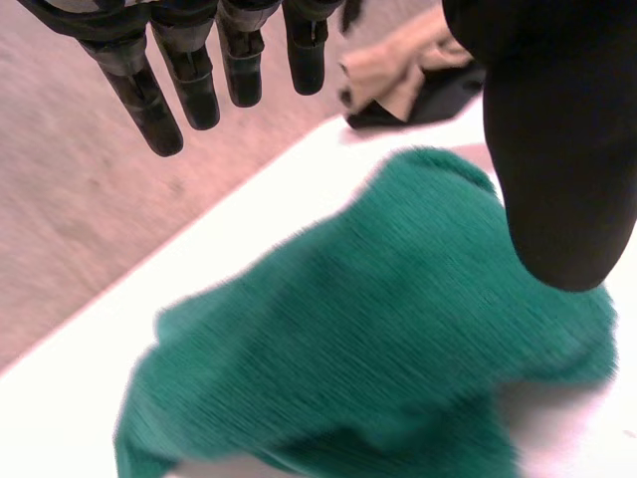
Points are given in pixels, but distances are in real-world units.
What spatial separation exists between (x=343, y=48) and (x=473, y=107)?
0.566m

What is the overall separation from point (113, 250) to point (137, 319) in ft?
0.665

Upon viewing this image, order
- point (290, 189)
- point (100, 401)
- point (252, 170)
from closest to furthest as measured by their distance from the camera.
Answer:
point (100, 401), point (290, 189), point (252, 170)

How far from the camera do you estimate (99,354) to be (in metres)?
0.472

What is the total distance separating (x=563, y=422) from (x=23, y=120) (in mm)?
713

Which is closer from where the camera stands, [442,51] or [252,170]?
[442,51]

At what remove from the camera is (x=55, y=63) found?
1.919ft

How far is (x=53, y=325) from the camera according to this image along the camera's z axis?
0.589 m

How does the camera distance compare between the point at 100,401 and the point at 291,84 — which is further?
the point at 291,84

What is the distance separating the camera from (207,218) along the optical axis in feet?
2.359

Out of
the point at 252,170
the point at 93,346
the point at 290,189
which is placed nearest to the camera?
the point at 93,346

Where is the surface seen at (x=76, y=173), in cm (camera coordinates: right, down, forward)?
(-38.2, -10.8, 60.9)

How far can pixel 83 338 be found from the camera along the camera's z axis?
526 millimetres

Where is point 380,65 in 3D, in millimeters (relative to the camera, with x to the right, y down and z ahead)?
(88, -253, 556)

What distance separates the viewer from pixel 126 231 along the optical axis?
0.663 meters

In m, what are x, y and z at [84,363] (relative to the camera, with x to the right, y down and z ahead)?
(-0.283, 0.146, 0.466)

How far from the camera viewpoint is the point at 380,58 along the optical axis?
1.820 ft

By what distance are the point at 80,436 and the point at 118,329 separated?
0.539ft

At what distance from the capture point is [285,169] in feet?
2.471

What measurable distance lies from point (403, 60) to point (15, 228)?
60.7 centimetres

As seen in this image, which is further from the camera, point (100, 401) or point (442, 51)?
point (442, 51)

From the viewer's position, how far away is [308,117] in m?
0.950

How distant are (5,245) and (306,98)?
0.671 m
